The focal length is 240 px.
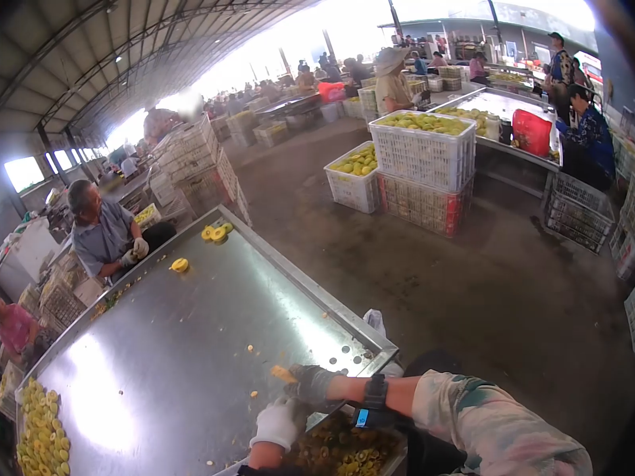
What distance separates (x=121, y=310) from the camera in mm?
773

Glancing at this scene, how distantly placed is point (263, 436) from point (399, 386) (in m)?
0.249

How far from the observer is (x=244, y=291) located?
28.04 inches

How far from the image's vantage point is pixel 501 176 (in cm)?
132.1

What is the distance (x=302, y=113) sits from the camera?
2864 millimetres

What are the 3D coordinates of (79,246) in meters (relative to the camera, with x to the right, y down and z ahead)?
(-1.237, 0.029, 0.813)

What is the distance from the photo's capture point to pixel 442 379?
29.9cm

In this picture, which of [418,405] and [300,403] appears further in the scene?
[300,403]

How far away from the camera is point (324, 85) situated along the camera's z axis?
3.121 meters

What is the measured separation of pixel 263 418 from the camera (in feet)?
1.148

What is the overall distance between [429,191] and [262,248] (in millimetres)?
814

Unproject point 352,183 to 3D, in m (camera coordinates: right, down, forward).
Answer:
(0.208, -0.315, 1.390)

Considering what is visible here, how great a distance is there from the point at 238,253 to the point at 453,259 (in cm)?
91.4

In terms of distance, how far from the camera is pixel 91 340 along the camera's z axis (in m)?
0.645

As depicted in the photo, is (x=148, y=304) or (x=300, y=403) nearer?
(x=300, y=403)

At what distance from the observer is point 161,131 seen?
2061 mm

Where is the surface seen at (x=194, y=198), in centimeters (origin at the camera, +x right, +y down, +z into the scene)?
(-74.5, -24.9, 133.8)

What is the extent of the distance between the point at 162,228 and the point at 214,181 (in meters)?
0.408

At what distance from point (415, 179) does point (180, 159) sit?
4.145 feet

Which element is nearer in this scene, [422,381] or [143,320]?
[422,381]

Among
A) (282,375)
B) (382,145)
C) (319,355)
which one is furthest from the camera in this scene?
(382,145)

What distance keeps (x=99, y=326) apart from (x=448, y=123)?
1.849 m

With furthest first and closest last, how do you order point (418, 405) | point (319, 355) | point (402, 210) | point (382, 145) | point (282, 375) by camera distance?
point (402, 210) → point (382, 145) → point (319, 355) → point (282, 375) → point (418, 405)
